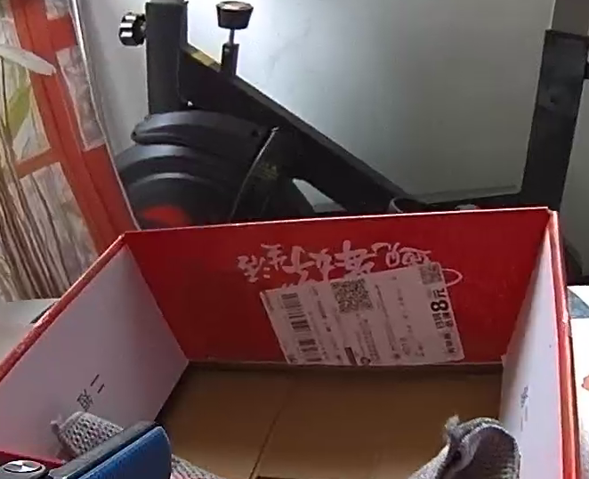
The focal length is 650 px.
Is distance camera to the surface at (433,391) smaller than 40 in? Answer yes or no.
Yes
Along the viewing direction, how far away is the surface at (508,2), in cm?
103.1 cm
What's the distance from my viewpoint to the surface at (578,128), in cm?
109.4 cm
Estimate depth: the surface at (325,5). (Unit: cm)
114.7 cm
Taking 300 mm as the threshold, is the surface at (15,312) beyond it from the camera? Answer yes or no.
Yes
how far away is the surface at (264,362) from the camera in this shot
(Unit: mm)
490 mm
